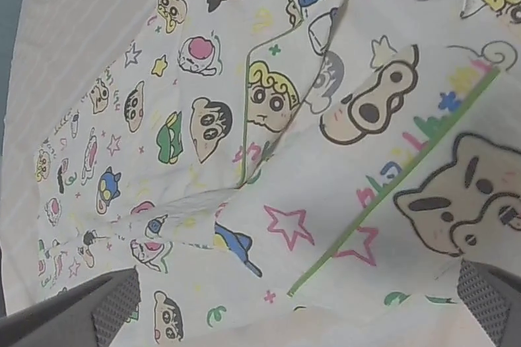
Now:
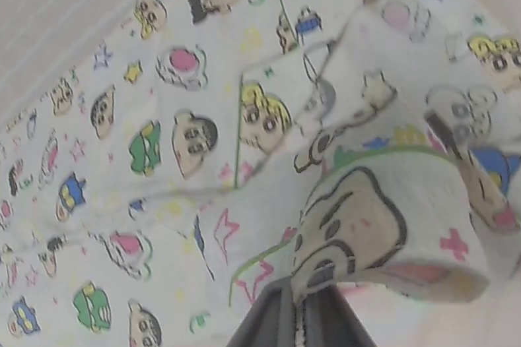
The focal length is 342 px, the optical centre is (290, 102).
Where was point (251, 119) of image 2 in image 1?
[258, 98]
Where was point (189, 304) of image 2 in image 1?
[207, 295]
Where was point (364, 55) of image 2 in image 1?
[370, 22]
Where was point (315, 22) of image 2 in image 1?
out of view
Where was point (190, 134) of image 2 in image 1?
[206, 120]
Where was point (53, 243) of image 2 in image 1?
[88, 238]
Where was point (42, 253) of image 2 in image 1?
[80, 247]
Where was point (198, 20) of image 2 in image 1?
[213, 8]
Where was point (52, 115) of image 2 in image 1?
[92, 115]
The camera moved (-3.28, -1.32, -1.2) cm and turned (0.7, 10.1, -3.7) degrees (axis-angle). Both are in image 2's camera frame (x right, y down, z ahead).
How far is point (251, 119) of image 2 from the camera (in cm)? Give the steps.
Same point in image 1: (258, 98)
Lens distortion: small
With the camera's turn undone = (258, 98) rotated by (-0.7, -10.1, 3.7) degrees = (196, 98)
Parallax in x = 196 - 251 = -55 px
Pixels from centre = 196 - 290 = -94 px
Depth = (focal length · move right - pixels from centre · move ahead) / parallax = (342 · (-3.28) - (-94) · (-1.2)) / (-55) = (-1121.76 - 112.8) / (-55) = -1234.56 / (-55) = 22.4 cm
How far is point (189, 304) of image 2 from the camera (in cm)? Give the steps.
Same point in image 1: (207, 295)
Lens distortion: too large to triangulate
Depth by eye ≈ 20.8 cm
